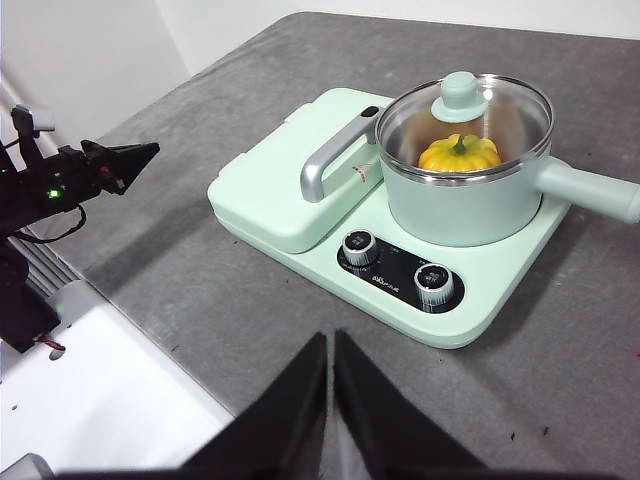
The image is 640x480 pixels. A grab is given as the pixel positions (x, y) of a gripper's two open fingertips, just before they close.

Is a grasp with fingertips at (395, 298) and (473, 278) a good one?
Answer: Yes

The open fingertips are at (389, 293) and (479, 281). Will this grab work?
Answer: Yes

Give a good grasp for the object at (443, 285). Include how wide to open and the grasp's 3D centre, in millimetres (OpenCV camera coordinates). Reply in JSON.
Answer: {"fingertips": [[403, 289], [465, 286]], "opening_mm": 54, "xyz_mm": [95, 44, 404]}

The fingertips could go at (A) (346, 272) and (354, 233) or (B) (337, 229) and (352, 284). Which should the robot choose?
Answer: A

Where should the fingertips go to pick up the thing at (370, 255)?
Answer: [[350, 226], [363, 281]]

